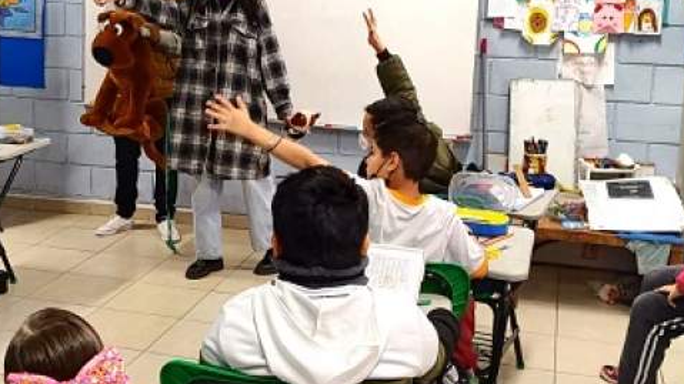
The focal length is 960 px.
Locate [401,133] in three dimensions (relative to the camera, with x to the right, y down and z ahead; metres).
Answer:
(0.16, -0.16, 2.64)

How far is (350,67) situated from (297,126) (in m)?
0.92

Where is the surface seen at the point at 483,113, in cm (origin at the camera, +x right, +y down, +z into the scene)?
(73, -41, 507)

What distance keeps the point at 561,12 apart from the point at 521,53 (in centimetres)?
28

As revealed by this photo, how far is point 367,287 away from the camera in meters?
1.96

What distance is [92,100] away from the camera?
550 cm

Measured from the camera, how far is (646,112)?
4.90 m

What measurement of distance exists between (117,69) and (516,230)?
2.51 metres

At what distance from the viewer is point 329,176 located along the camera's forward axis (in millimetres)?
1972

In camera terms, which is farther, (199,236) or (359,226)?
(199,236)

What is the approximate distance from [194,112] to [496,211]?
1.79 metres

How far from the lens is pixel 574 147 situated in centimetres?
495

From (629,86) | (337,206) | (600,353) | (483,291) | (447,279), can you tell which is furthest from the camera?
(629,86)

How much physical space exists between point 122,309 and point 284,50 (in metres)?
1.73

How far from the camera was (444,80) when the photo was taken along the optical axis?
5007 mm

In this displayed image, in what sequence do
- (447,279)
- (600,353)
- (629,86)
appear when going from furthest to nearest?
(629,86)
(600,353)
(447,279)

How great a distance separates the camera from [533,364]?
3.91 m

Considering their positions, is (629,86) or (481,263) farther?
(629,86)

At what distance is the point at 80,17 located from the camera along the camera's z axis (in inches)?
215

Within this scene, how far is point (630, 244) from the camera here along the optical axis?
443cm

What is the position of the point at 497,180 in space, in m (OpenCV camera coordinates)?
(0.62, -0.05, 3.97)

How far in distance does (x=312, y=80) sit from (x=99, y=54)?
116cm
